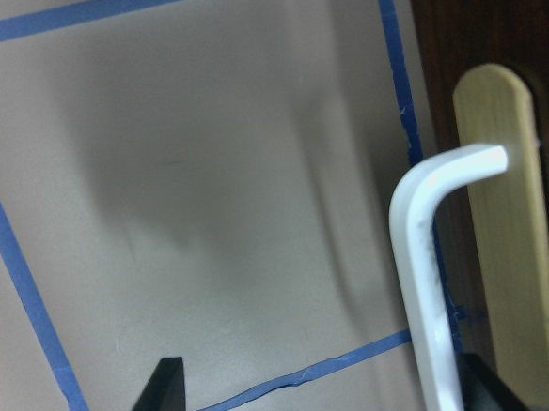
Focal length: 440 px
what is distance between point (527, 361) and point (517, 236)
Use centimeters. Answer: 5.1
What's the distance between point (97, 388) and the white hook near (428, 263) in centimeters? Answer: 20.6
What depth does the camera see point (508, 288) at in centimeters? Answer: 16.9
